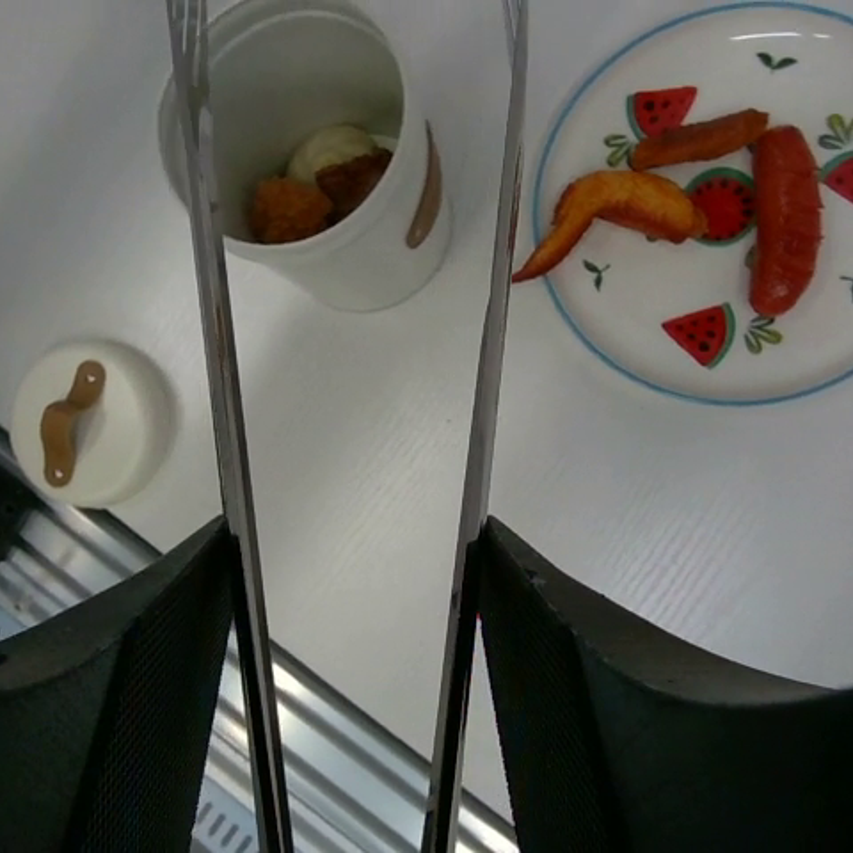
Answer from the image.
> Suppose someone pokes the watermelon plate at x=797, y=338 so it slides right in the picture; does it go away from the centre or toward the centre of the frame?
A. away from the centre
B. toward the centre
A
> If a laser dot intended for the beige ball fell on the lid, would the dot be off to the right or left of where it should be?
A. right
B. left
B
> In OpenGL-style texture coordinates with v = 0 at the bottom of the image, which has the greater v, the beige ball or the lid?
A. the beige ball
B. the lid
A
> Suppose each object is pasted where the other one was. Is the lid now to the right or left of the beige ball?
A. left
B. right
B
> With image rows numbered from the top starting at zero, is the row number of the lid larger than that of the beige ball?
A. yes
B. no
A
